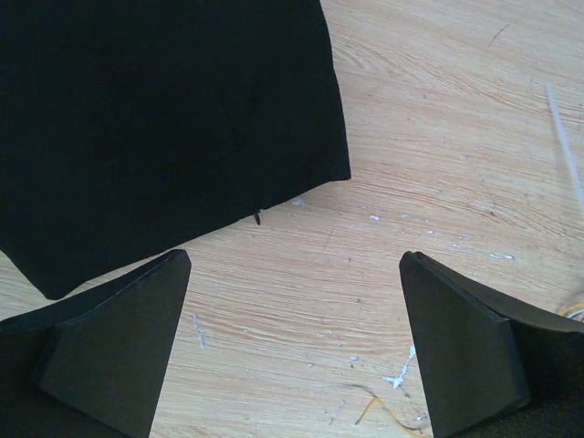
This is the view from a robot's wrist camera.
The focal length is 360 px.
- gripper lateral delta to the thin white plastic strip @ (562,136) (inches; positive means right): 11.1
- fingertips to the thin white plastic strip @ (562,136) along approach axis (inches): 8.4
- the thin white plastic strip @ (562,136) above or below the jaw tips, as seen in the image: above
